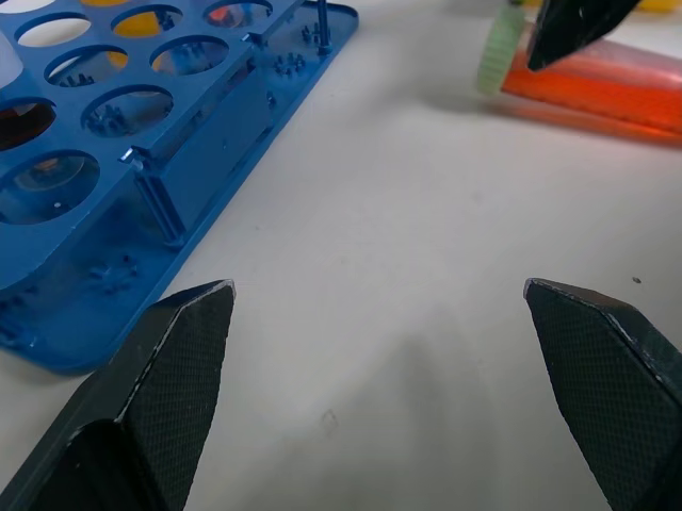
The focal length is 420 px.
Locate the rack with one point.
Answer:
(140, 160)

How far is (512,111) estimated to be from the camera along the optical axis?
20.1 centimetres

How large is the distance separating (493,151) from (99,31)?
0.168 metres

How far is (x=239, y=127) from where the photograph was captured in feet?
0.529

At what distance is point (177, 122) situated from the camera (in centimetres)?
12.7

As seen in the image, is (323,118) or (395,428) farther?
(323,118)

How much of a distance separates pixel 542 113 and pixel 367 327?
0.142 m

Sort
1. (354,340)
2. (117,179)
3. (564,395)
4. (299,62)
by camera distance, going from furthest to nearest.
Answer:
(299,62), (354,340), (117,179), (564,395)

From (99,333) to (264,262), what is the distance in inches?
2.24

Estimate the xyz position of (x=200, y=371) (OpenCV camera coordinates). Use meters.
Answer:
(-0.027, 0.022, 0.080)

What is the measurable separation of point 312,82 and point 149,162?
117 millimetres

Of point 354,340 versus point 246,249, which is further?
point 246,249

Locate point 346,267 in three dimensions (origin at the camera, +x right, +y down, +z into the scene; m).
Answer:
(0.002, 0.004, 0.150)

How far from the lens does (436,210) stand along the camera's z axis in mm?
166

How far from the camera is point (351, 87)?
0.216m

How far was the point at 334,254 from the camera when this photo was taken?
0.154 metres

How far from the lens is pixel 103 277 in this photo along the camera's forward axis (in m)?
0.142

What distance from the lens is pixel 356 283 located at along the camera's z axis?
14.6cm
